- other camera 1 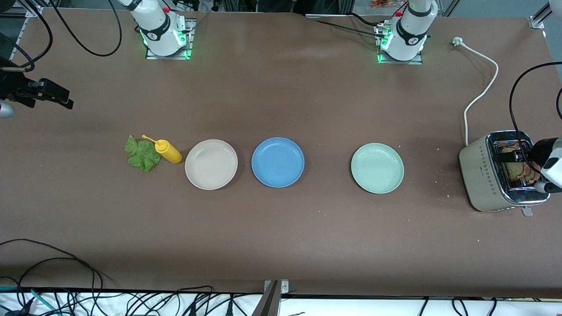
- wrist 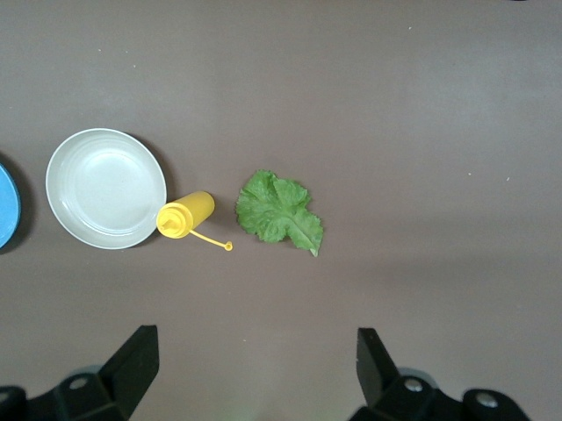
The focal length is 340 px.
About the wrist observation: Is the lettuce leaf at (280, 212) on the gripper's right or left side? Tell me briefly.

Right, that's it.

